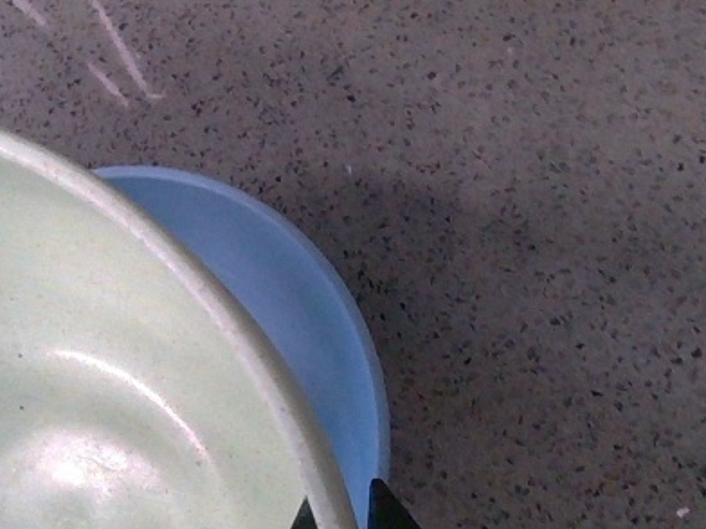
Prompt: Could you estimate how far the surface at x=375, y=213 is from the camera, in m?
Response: 0.226 m

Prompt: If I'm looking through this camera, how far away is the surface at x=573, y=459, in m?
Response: 0.198 m

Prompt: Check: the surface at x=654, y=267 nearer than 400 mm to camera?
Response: yes

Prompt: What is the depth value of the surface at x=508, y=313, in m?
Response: 0.212 m

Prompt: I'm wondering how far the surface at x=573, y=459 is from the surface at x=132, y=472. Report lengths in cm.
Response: 12.3 cm

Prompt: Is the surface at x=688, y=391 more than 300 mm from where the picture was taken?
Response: no

